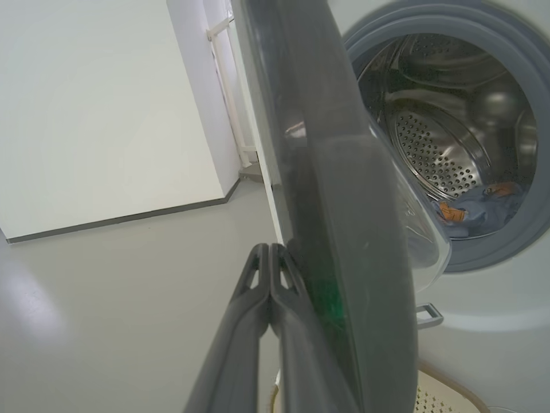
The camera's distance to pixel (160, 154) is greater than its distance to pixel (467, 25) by 1522 mm.
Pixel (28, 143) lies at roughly 1922 mm from the camera.
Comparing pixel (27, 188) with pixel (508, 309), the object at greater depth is pixel (27, 188).
